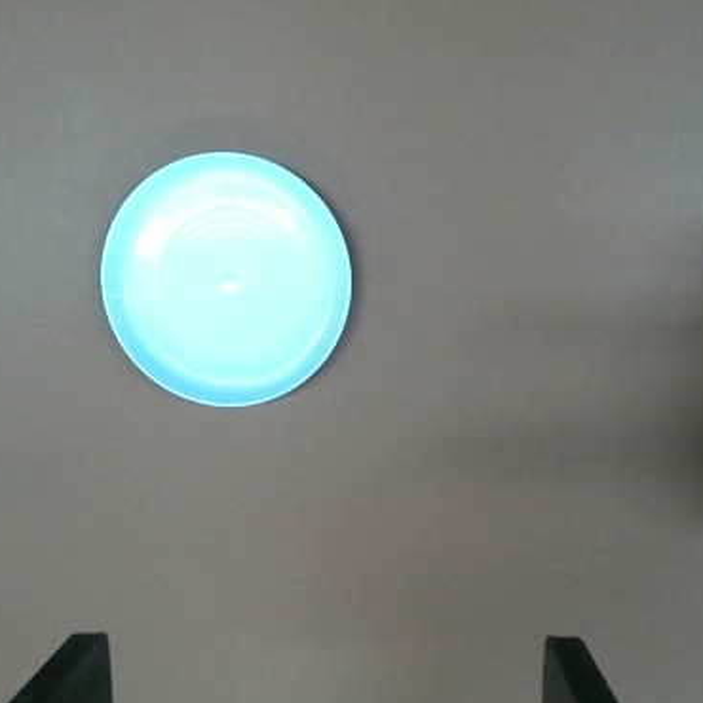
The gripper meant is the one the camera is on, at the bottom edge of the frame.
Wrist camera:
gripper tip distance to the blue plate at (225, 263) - 0.430 meters
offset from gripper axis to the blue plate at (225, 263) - 0.100 meters left; 0.130 meters up
